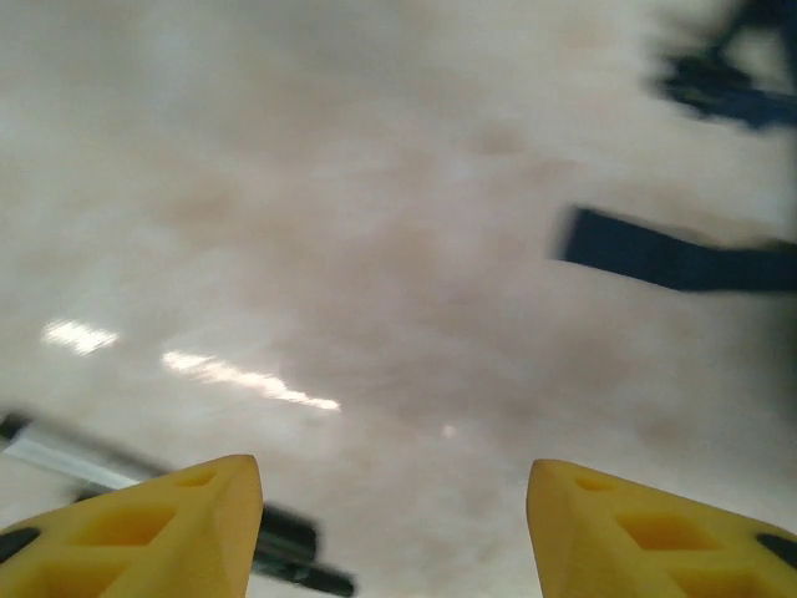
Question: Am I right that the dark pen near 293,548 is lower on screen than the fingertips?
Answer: Yes.

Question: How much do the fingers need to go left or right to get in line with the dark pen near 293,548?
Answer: Approximately 4.7 cm to the left.

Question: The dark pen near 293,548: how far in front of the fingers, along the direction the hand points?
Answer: Around 8.5 cm forward.

